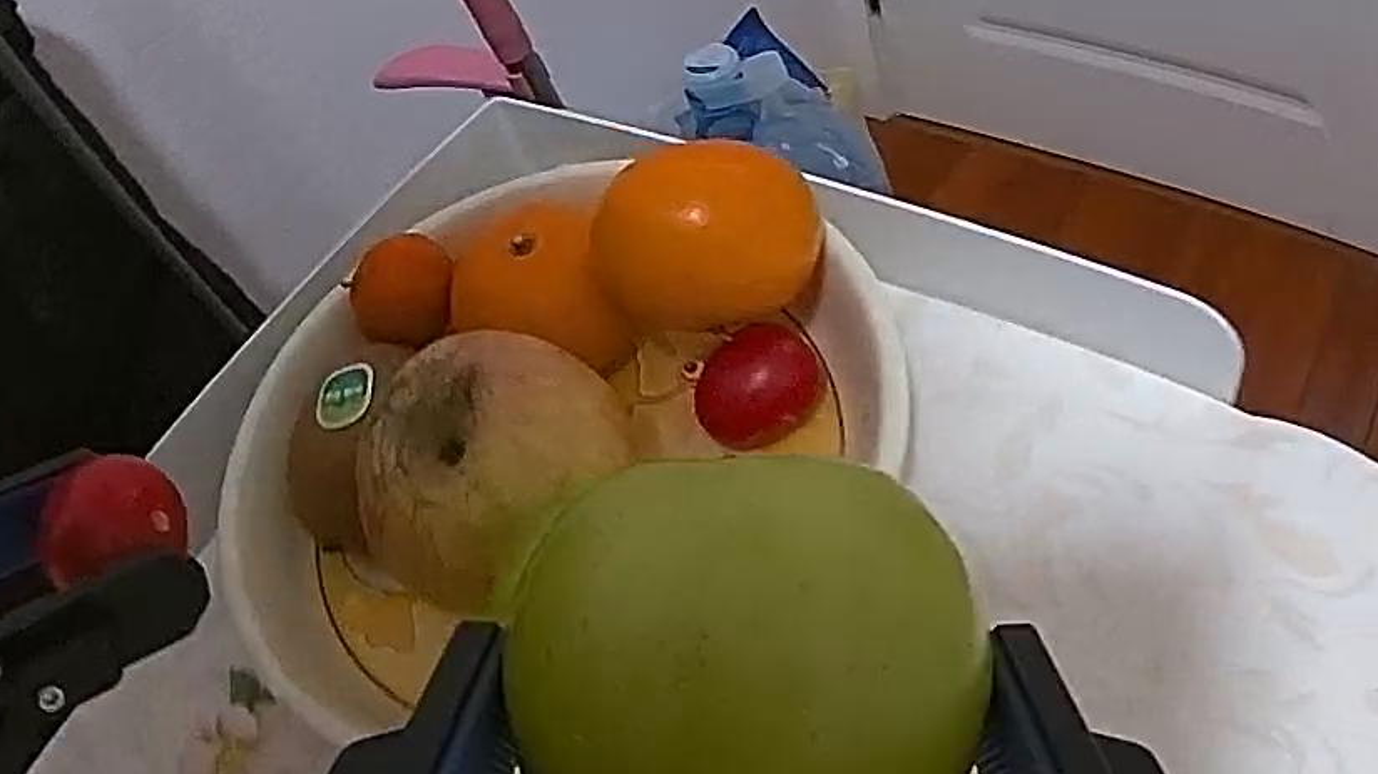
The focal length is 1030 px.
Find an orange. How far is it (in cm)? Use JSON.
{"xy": [713, 234], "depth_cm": 25.1}
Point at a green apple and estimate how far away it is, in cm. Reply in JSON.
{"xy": [740, 649], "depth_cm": 9.1}
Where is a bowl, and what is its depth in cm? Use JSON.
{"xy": [350, 649], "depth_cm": 26.5}
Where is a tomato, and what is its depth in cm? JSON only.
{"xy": [109, 514], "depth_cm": 16.5}
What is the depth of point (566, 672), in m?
0.095
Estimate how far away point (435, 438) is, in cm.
22.9
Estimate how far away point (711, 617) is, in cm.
9.2
